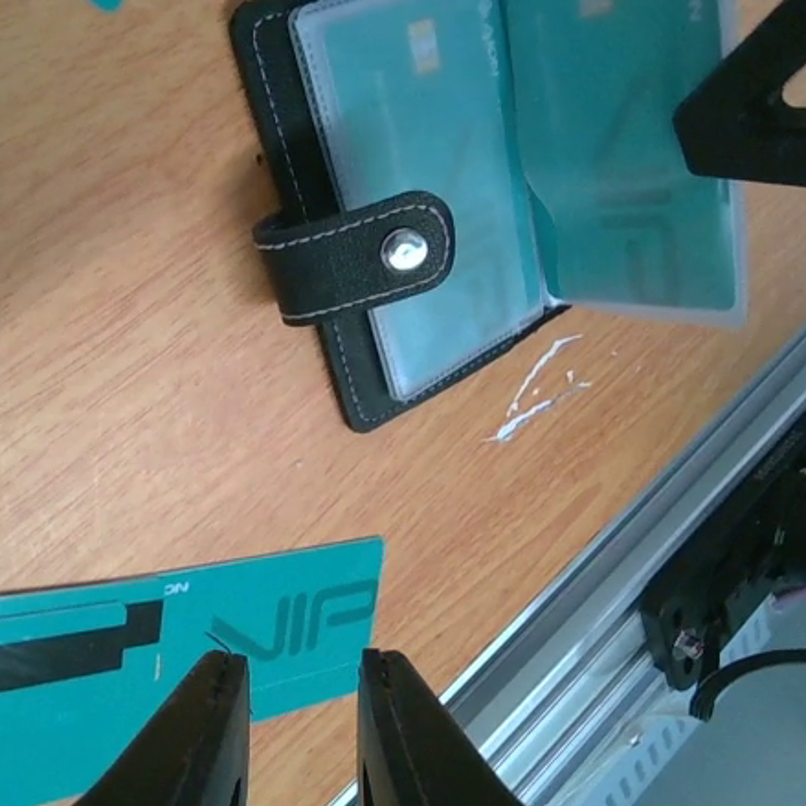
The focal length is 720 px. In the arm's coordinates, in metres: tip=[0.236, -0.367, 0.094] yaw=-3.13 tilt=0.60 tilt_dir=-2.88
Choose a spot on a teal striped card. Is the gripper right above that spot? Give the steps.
Teal striped card: pixel (48, 707)
Spot straight below the gripper: (101, 488)
Gap right in the picture ≈ -0.017 m
Gap up in the picture ≈ -0.054 m
Picture right, in the arm's axes = (cos(yaw), sin(yaw)) = (cos(-3.13), sin(-3.13)) = (-1.000, -0.012)
Picture up, in the arm's axes = (-sin(yaw), cos(yaw)) = (0.012, -1.000)
Move = gap right × picture right + gap up × picture up = -0.017 × (-1.000, -0.012) + (-0.054) × (0.012, -1.000) = (0.016, 0.054) m
Target = tip + move = (0.236, -0.367) + (0.016, 0.054) = (0.252, -0.313) m
Length of the move = √(0.016² + 0.054²) = 0.056 m
Lined up (within 0.02 m)? 0.056 ≥ 0.02, so no
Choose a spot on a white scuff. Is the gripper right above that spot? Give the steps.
White scuff: pixel (516, 423)
Spot straight below the gripper: (101, 488)
Gap right in the picture ≈ 0.135 m
Gap up in the picture ≈ -0.006 m, after correcting for the viewing angle (in raw pixels, the point is above the landing spot)
Picture right, in the arm's axes = (cos(yaw), sin(yaw)) = (cos(-3.13), sin(-3.13)) = (-1.000, -0.012)
Picture up, in the arm's axes = (-sin(yaw), cos(yaw)) = (0.012, -1.000)
Move = gap right × picture right + gap up × picture up = 0.135 × (-1.000, -0.012) + (-0.006) × (0.012, -1.000) = (-0.135, 0.004) m
Target = tip + move = (0.236, -0.367) + (-0.135, 0.004) = (0.101, -0.363) m
Length of the move = √((-0.135)² + 0.004²) = 0.135 m
Lined up (within 0.02 m)? 0.135 ≥ 0.02, so no
